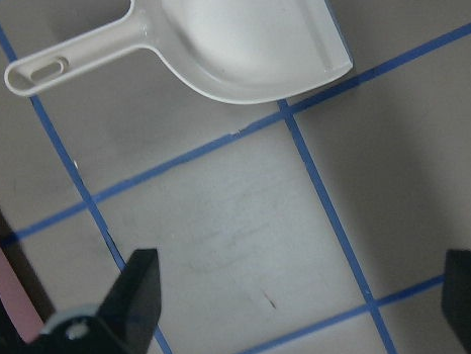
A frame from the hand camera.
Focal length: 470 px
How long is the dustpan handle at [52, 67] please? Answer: 151 millimetres
